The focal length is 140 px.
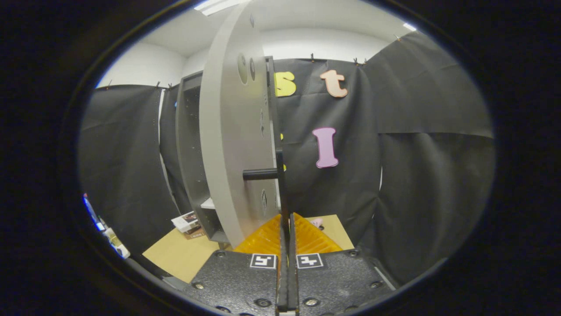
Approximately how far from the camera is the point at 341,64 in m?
0.867

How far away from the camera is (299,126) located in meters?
0.954

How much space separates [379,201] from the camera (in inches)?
39.46

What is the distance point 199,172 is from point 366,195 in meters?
1.192

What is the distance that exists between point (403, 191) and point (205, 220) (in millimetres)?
1226

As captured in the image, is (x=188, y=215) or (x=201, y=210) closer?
(x=201, y=210)

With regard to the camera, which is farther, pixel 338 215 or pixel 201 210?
pixel 338 215

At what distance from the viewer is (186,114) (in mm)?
466

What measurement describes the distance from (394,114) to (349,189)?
0.742m

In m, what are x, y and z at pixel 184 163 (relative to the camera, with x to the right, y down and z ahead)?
(-0.393, -0.001, 0.466)

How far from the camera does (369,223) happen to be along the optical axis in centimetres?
107.2

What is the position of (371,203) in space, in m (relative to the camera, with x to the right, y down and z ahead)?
(0.743, 0.394, 1.043)

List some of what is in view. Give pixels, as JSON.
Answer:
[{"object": "door handle", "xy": [280, 184]}, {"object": "short horizontal post", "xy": [259, 174]}, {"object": "grey cabinet door", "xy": [235, 132]}]

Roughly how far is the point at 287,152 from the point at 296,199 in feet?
1.302

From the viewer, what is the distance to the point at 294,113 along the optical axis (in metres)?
0.946

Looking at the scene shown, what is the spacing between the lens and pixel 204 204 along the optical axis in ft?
1.786

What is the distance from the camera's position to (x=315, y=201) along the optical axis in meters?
1.054

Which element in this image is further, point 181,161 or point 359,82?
point 359,82
